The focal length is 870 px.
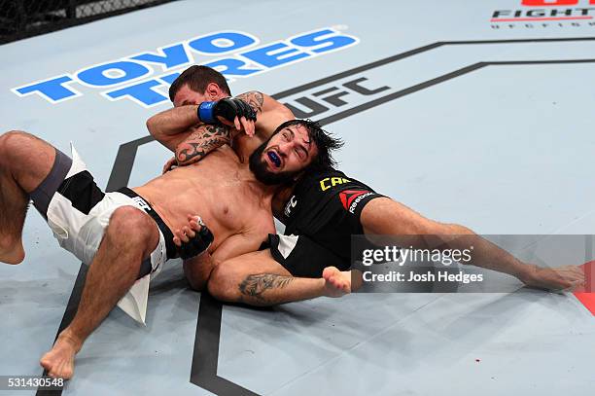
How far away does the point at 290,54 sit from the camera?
565 cm

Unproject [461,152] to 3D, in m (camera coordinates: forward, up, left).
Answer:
(4.36, 0.23, -0.82)

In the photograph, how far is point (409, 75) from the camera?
5.31 metres

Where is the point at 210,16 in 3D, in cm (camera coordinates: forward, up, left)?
(641, 134, 64)

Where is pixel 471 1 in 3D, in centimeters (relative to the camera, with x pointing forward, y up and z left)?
(664, 150, -132)

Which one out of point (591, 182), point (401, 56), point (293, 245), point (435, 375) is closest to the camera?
point (435, 375)

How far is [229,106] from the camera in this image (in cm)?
345

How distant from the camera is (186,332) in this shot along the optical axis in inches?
122

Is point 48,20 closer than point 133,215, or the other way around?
point 133,215

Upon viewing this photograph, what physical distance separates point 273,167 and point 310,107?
1.45 metres

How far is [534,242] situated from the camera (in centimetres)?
356

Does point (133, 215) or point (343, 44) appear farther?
point (343, 44)

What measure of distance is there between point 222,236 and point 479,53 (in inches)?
114

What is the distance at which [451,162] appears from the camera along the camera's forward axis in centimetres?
426

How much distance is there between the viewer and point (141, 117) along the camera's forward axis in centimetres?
481

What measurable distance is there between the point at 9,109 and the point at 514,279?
2970mm

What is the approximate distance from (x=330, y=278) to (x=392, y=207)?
51 centimetres

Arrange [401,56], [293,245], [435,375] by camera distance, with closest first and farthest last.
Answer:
[435,375]
[293,245]
[401,56]

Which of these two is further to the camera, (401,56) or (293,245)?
(401,56)

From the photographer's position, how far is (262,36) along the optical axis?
598cm

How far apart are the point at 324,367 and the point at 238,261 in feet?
1.90

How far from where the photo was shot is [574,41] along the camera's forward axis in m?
5.72

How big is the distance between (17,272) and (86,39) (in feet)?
9.51
